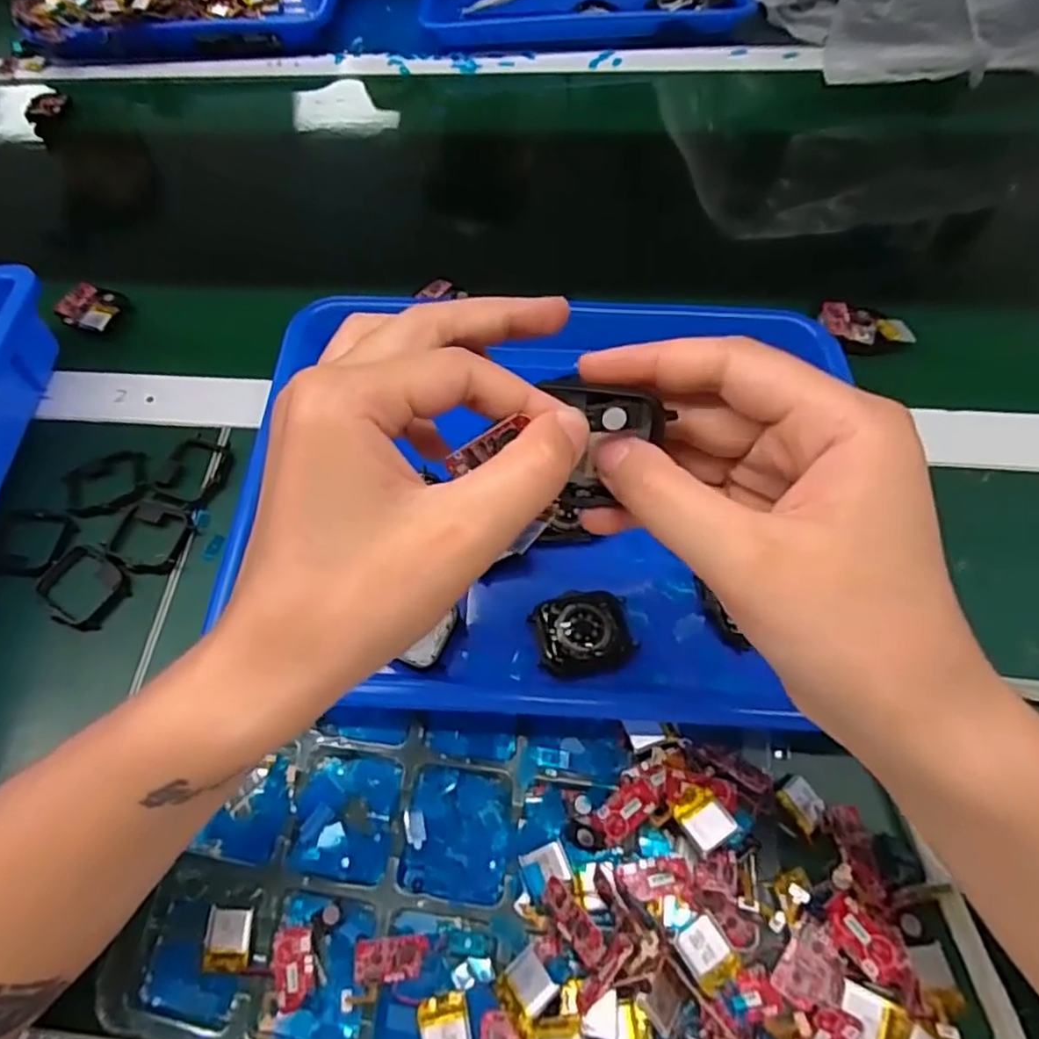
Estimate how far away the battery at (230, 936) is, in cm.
28.1
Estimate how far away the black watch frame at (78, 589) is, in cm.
37.2
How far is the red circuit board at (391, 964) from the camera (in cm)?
26.8
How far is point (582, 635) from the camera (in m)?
0.314
